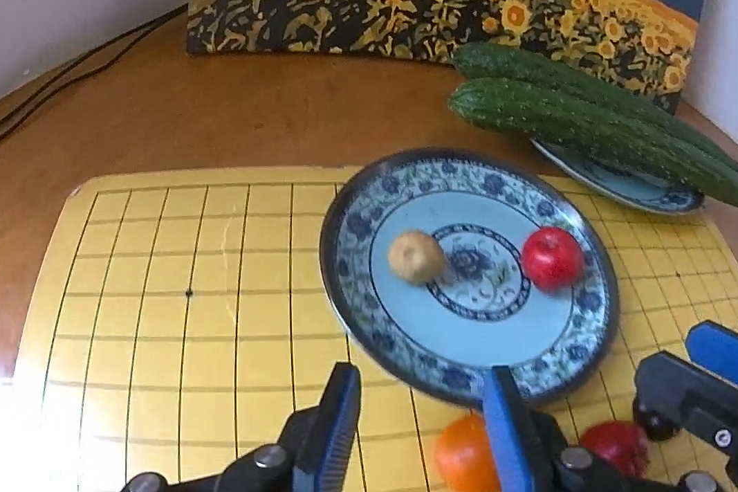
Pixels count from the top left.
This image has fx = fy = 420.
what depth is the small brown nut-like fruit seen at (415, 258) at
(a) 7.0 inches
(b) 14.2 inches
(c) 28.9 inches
(a)

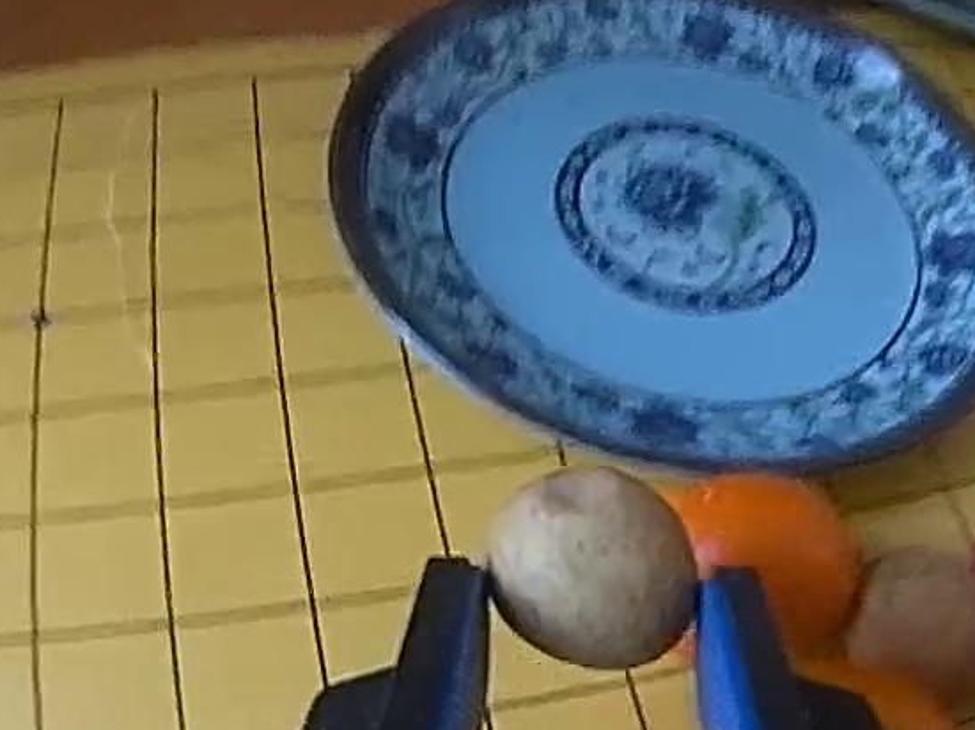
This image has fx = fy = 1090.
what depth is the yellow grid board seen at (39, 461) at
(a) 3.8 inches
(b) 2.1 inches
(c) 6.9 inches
(c)

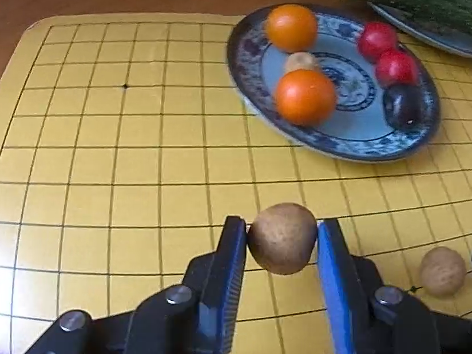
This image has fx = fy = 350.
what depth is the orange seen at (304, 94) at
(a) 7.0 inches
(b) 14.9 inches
(a)

